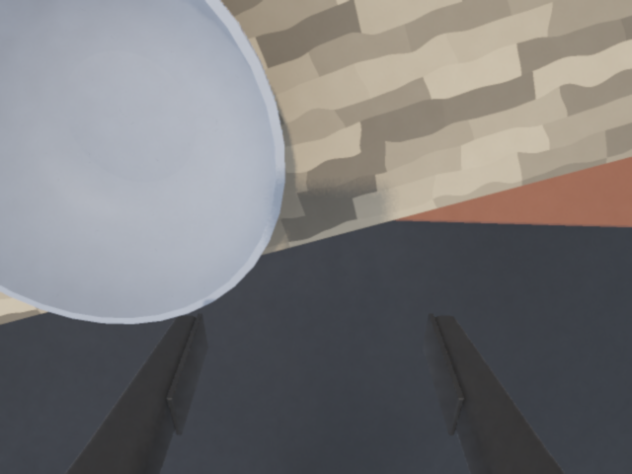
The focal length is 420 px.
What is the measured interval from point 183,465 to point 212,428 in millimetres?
283

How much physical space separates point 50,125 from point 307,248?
988 mm

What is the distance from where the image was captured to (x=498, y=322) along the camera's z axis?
1268mm

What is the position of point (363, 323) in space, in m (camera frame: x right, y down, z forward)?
(0.148, 0.267, 1.285)

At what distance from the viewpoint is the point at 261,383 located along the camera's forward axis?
142.9 cm

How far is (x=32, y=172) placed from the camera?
0.590 ft

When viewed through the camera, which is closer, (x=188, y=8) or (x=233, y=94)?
(x=188, y=8)

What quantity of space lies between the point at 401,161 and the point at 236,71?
0.080 meters

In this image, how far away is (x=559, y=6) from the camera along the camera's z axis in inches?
6.11

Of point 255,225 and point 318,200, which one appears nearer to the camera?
point 255,225

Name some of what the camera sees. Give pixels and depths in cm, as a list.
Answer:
- bowl (132, 156): 18.4 cm

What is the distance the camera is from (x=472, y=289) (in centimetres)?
121.2

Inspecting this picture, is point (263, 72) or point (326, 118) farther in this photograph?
point (326, 118)

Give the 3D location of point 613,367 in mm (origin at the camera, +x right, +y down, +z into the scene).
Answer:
(965, 424, 1348)

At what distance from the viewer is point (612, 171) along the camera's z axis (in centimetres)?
18.6

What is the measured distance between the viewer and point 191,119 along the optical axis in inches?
6.92

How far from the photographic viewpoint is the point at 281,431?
61.06 inches

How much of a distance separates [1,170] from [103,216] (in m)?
0.042
